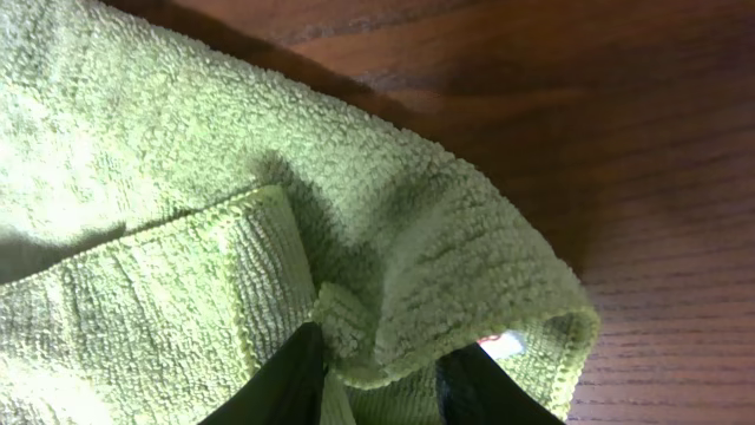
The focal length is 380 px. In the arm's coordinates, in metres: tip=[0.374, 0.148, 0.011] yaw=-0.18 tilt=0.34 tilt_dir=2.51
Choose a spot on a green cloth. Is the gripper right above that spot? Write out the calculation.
Green cloth: at (281, 213)
Spot straight below the gripper: (373, 351)
Error right in the picture ≈ -0.028 m
Error up in the picture ≈ 0.030 m
Picture right, in the arm's axes = (cos(yaw), sin(yaw)) = (cos(-0.18), sin(-0.18)) = (0.984, -0.179)
Picture up, in the arm's axes = (-sin(yaw), cos(yaw)) = (0.179, 0.984)
Move = error right × picture right + error up × picture up = -0.028 × (0.984, -0.179) + 0.030 × (0.179, 0.984) = (-0.022, 0.035) m
New position = tip + move = (0.374, 0.148) + (-0.022, 0.035) = (0.352, 0.183) m
Length of the move = √((-0.022)² + 0.035²) = 0.041 m
Lined up (within 0.02 m)? 0.041 ≥ 0.02, so no
